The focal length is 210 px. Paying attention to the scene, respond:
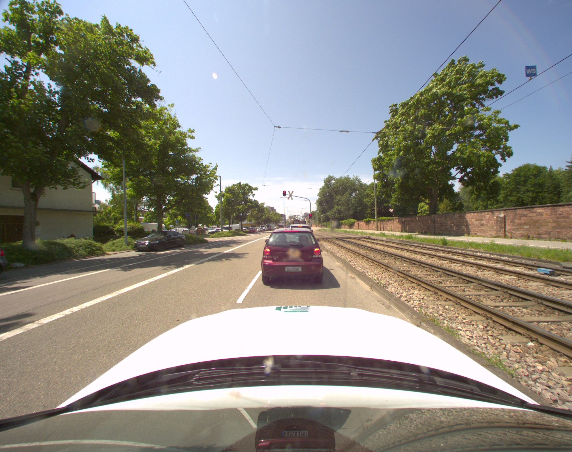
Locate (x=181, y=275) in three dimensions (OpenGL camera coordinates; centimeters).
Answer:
(-337, -157, -665)

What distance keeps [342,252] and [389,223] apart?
24372 millimetres

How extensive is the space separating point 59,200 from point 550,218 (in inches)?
1359

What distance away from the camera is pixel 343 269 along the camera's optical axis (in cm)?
743

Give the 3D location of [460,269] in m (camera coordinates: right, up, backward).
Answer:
(5.67, -1.46, -7.11)

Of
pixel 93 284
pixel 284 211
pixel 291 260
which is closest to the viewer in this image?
pixel 291 260

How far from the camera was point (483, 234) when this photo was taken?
1653 centimetres

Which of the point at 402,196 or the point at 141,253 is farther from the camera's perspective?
the point at 402,196

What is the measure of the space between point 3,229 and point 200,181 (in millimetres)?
13569

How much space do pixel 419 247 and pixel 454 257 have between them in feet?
12.3

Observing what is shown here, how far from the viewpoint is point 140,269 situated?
8062 mm

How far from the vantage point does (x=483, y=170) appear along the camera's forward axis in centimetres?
2073

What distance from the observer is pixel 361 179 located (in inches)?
2802

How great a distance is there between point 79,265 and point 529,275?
55.1 feet

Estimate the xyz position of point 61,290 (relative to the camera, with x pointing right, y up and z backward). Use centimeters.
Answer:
(-589, -166, -550)

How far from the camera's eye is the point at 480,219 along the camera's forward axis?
16.7 meters

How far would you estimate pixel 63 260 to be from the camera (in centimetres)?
1106

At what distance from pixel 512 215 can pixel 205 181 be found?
25.8 metres

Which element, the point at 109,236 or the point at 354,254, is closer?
the point at 354,254

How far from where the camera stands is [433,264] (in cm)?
723

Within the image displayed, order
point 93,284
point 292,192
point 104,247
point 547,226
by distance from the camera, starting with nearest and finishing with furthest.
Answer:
point 93,284 < point 547,226 < point 104,247 < point 292,192

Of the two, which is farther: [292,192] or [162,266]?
[292,192]

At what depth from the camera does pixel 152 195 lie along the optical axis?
2284cm
